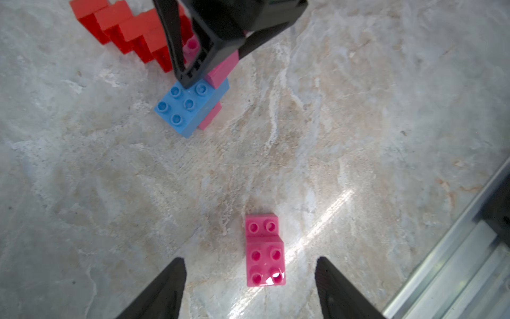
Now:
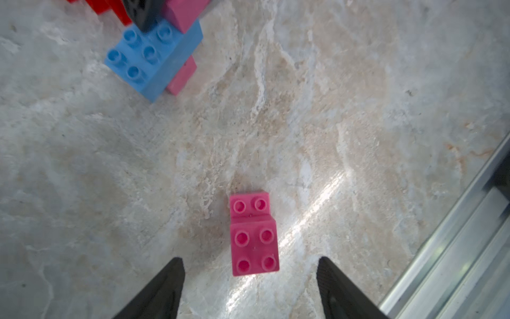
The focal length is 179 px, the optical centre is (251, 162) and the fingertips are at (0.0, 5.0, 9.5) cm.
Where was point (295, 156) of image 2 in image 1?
[301, 185]
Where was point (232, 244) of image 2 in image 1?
[247, 260]
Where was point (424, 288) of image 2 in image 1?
[415, 309]
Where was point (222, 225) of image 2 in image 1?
[237, 241]
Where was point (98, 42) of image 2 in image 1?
[144, 85]
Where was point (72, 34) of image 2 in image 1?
[123, 79]
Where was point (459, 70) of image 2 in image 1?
[450, 114]
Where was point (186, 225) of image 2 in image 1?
[207, 239]
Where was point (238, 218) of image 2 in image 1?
[252, 237]
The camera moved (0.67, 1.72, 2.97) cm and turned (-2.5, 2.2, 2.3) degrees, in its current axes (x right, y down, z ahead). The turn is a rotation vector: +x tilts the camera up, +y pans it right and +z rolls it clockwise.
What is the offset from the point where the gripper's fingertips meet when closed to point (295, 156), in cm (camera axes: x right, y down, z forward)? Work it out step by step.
Match in image 1: (301, 185)
Lens distortion: small, but non-square pixels can throw off triangulation
Depth by eye ≈ 16.3 cm
Right of the camera = (x - centre x) * depth / focal length = (295 - 251) * 16.3 / 179 = 4.0 cm
Down from the camera = (y - centre y) * depth / focal length = (156 - 162) * 16.3 / 179 = -0.5 cm
Offset = (right, down, depth) - fingertips = (4.0, -0.5, 16.3) - (0.0, 5.0, 9.5) = (4.0, -5.5, 6.8) cm
Between the fingers? no
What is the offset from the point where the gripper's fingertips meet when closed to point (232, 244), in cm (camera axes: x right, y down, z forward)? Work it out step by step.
Match in image 1: (247, 260)
Lens distortion: small
Without the rotation = (247, 260) rotated by (2.5, -2.2, -2.3) degrees = (244, 250)
Shift in x = 244 - 232 = 12 px
Pixels from centre = 244 - 251 = -7 px
Depth = (focal length * move right - pixels from centre * move ahead) / shift = (179 * 0.67 - (-7) * 2.97) / 12 = (119.93 - (-20.79)) / 12 = 140.72 / 12 = 11.7 cm
Right of the camera ≈ -1.3 cm
Down from the camera ≈ 5.1 cm
Offset = (right, down, depth) - fingertips = (-1.3, 5.1, 11.7) - (0.0, 5.0, 9.5) = (-1.3, 0.1, 2.2) cm
Between the fingers? no
